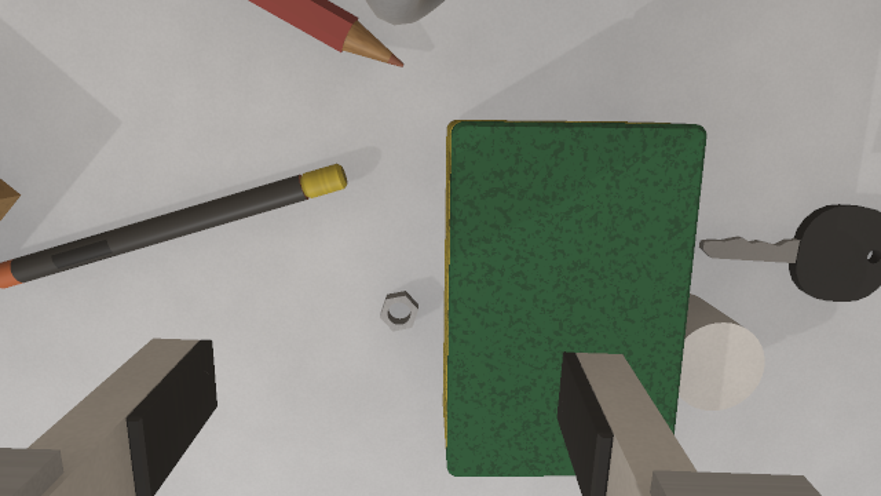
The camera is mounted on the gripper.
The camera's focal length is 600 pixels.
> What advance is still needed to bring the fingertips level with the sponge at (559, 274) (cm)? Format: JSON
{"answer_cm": 2.1}
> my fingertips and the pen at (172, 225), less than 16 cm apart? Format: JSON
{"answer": true}
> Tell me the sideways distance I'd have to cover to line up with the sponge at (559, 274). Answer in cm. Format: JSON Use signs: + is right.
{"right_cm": 3.7}
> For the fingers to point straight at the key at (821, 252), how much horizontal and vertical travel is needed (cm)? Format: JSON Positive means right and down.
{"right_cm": 11.7, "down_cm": -1.0}
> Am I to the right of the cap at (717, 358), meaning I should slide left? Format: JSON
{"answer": false}
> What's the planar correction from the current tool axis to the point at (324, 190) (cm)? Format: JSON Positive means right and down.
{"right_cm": -2.1, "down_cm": -2.9}
